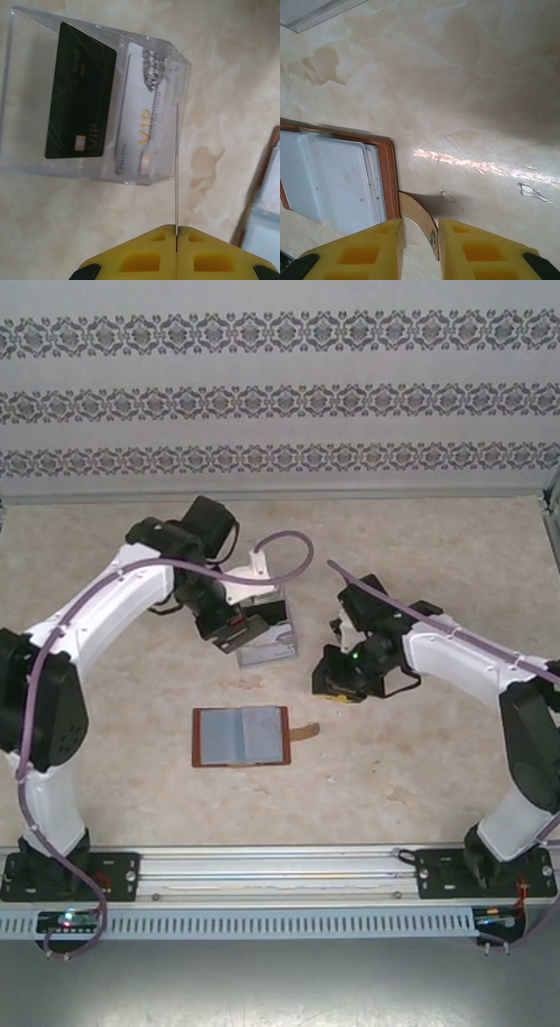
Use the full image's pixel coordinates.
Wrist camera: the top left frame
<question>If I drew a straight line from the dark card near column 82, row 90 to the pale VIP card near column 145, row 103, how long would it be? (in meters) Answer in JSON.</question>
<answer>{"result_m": 0.044}</answer>
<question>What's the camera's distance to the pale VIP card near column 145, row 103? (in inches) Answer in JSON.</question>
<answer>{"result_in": 7.2}</answer>
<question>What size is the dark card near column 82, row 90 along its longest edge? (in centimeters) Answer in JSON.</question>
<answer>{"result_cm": 8.3}</answer>
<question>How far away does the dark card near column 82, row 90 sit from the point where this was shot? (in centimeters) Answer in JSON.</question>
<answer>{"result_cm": 16.8}</answer>
